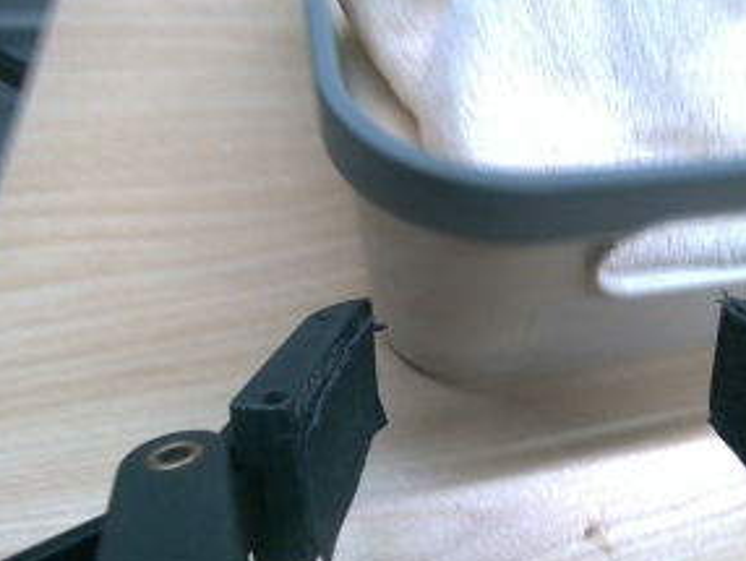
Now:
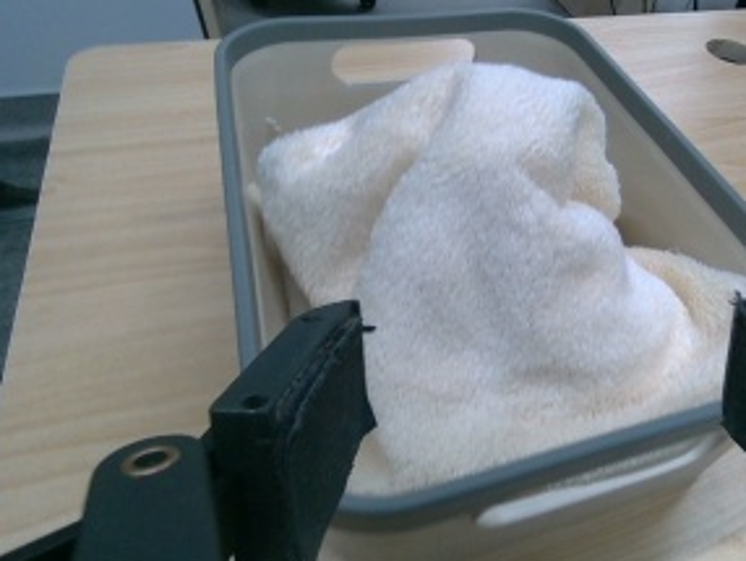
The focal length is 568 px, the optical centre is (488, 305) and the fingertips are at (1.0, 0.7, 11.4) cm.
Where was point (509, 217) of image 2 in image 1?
out of view
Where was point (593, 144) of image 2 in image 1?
out of view
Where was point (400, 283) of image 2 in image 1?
out of view
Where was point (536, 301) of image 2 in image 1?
[677, 37]
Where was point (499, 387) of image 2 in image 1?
[616, 148]
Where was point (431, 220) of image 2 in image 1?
out of view
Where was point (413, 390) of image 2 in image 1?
[515, 131]
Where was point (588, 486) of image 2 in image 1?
[725, 270]
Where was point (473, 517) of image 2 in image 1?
[590, 261]
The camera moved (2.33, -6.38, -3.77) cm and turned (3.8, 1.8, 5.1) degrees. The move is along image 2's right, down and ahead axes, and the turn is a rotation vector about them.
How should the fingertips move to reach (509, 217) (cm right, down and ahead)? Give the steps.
Match in image 1: out of view, so can't triangulate
Estimated depth: about 18.9 cm
Right of the camera = (x - centre x) * depth / focal length = (509 - 488) * 18.9 / 568 = 0.7 cm
Down from the camera = (y - centre y) * depth / focal length = (217 - 305) * 18.9 / 568 = -2.9 cm
Offset = (right, down, depth) - fingertips = (0.7, -2.9, 18.9) - (1.0, 0.7, 11.4) = (-0.3, -3.6, 7.5) cm
Would closing now pinch that exact spot? no
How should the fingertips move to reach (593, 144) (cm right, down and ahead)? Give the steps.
Match in image 1: out of view, so can't triangulate
Estimated depth: about 23.7 cm
Right of the camera = (x - centre x) * depth / focal length = (593 - 488) * 23.7 / 568 = 4.4 cm
Down from the camera = (y - centre y) * depth / focal length = (144 - 305) * 23.7 / 568 = -6.7 cm
Offset = (right, down, depth) - fingertips = (4.4, -6.7, 23.7) - (1.0, 0.7, 11.4) = (3.4, -7.4, 12.3) cm
Would closing now pinch that exact spot? no
